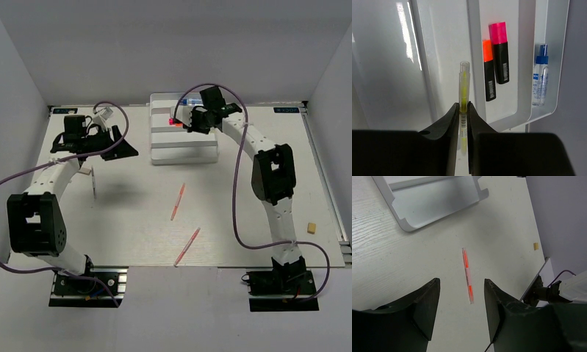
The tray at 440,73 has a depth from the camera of 0.217 m.
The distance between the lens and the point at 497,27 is 0.230 m.
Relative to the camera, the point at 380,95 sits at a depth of 0.188 m.
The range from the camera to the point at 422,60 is 0.201 m.
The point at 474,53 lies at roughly 0.228 m from the camera.
